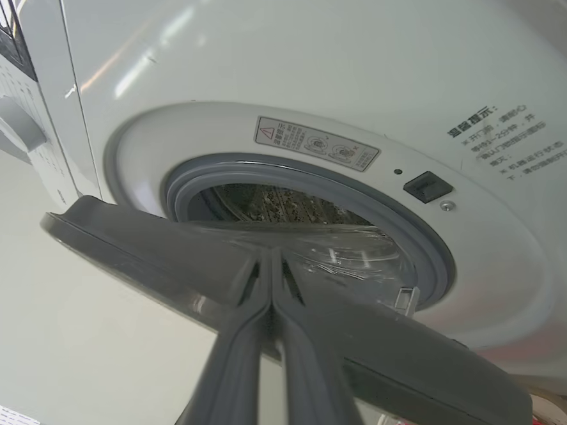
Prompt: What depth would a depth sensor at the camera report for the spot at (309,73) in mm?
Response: 130 millimeters or so.

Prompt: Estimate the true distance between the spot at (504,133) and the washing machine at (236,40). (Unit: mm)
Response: approx 113 millimeters

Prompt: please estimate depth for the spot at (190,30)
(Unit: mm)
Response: I'd say 128 millimeters.

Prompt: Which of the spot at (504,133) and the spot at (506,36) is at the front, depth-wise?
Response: The spot at (506,36) sits closer.

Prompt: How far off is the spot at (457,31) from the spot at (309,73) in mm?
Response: roughly 54 millimeters

